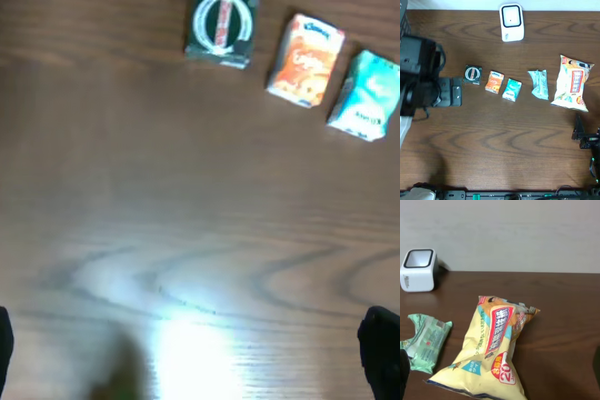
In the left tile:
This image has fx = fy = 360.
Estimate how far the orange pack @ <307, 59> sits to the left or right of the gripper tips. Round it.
right by 0.12 m
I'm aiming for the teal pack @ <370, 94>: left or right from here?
right
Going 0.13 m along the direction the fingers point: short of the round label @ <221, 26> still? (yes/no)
yes
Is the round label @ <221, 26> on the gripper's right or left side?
right
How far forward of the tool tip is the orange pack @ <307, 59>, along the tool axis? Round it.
about 0.30 m
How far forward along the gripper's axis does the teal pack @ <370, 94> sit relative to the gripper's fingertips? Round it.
about 0.28 m
